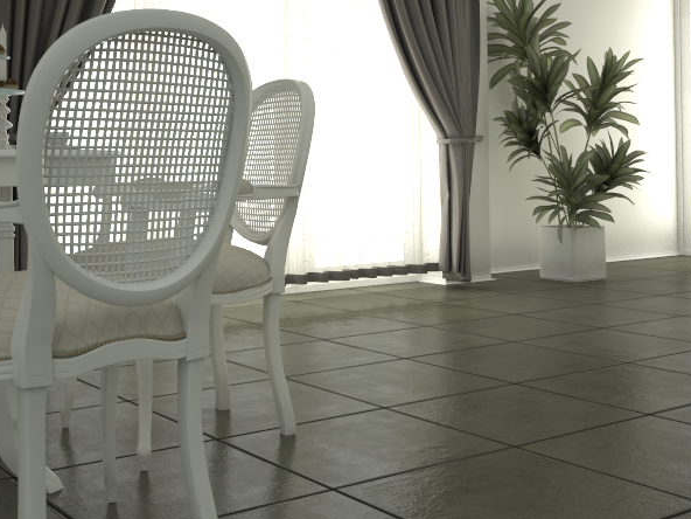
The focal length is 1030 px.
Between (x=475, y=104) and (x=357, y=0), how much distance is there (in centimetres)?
105

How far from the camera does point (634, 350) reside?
437cm

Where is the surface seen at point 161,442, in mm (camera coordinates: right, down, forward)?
(-525, 517, 3021)

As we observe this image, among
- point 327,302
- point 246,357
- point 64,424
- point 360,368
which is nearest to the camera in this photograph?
point 64,424

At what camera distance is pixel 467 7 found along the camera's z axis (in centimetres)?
642

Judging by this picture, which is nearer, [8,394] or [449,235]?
[8,394]

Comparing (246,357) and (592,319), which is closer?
(246,357)

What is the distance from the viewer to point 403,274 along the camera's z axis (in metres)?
6.44

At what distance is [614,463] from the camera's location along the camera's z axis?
9.06 feet

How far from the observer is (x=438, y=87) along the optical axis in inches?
246

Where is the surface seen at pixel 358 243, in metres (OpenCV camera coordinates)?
(0.08, -0.10, 6.26)

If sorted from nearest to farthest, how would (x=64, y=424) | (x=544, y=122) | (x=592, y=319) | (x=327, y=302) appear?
(x=64, y=424), (x=592, y=319), (x=327, y=302), (x=544, y=122)

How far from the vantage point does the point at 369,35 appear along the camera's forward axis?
6.21m

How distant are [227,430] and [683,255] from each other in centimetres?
638

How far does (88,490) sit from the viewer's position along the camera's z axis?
2.59 m

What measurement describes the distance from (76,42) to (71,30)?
2 centimetres

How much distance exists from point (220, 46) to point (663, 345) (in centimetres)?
315

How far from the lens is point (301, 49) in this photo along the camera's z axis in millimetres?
5902

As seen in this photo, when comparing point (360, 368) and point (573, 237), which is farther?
point (573, 237)

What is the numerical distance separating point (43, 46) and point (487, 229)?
130 inches

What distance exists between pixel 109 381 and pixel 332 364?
1.78 meters

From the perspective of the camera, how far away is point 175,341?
200 centimetres

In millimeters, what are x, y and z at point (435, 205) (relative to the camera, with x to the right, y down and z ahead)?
(582, -351, 6629)
